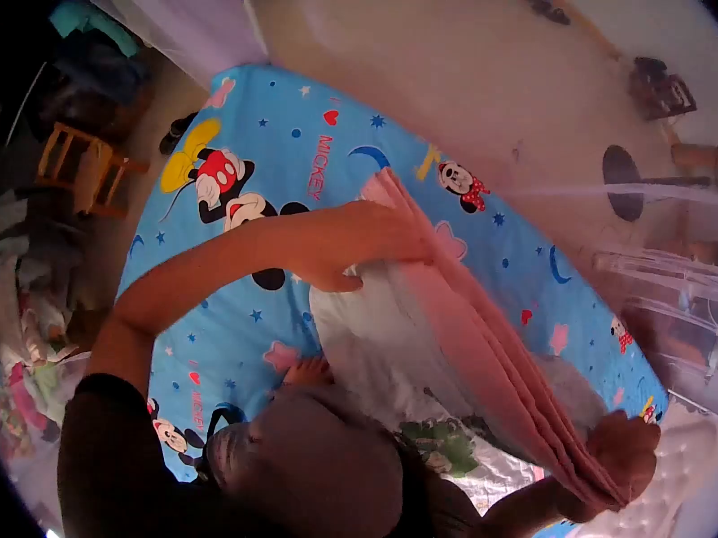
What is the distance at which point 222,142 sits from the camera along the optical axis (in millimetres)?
433

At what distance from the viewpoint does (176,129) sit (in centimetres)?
80.1

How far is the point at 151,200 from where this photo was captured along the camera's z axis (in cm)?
43.0

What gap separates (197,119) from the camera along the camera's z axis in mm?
427

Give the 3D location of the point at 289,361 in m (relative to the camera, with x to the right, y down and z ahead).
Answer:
(-0.137, 0.177, 0.503)

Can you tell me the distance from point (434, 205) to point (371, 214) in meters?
0.272

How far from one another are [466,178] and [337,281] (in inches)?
14.12

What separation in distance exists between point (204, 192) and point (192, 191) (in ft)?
0.102

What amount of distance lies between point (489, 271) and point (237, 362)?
1.735 feet

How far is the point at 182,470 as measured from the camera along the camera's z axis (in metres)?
0.514

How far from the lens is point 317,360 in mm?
509

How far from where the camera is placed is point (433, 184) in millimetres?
478

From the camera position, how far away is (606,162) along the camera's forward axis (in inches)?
36.89

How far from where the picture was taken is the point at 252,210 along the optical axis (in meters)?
0.448

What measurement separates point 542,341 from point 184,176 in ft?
2.666

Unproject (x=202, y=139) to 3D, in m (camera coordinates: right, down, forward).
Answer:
(-0.302, -0.247, 0.425)

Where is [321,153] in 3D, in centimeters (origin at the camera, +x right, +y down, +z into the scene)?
(-7.1, -20.8, 46.8)
